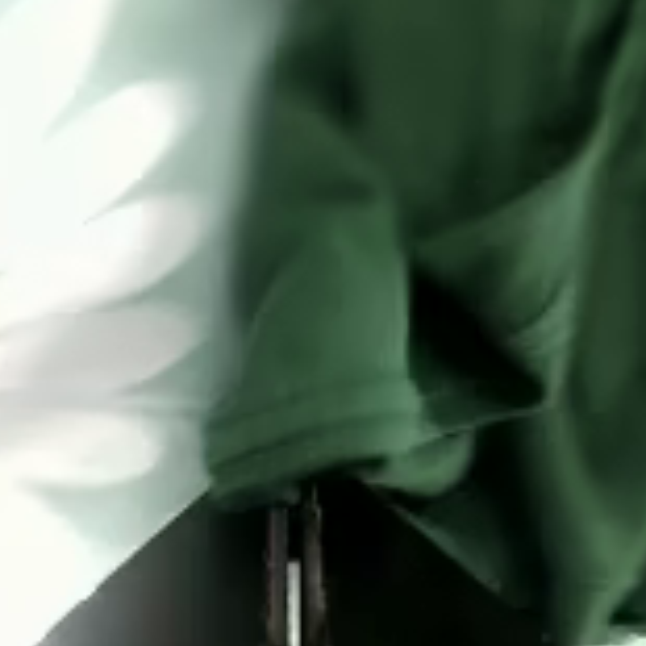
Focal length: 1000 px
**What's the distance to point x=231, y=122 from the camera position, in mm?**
Roughly 162mm.

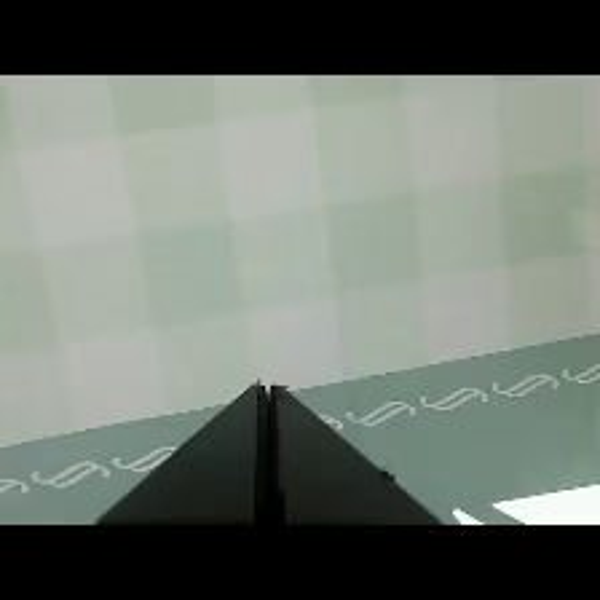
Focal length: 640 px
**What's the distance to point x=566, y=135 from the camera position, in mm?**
Roughly 278mm.

